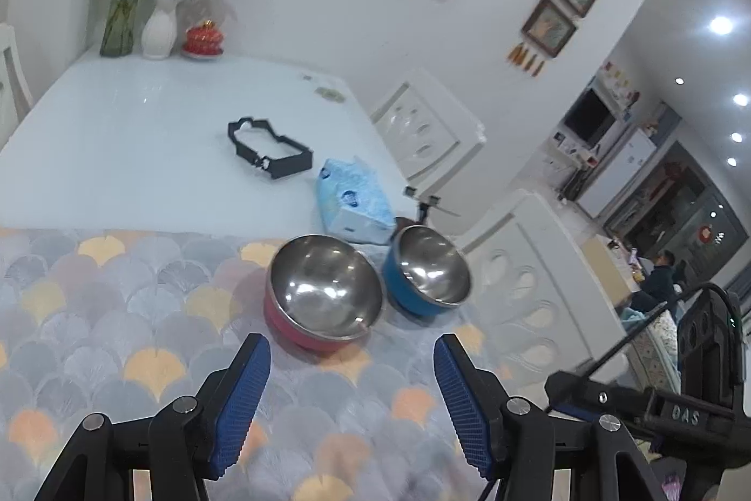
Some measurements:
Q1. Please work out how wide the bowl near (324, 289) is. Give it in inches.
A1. 4.6 inches

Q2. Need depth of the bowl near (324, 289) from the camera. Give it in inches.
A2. Depth: 14.0 inches.

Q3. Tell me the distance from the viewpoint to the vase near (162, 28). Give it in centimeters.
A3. Close to 55.9 centimeters.

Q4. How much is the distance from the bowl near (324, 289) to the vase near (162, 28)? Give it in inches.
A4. Somewhere around 29.0 inches.

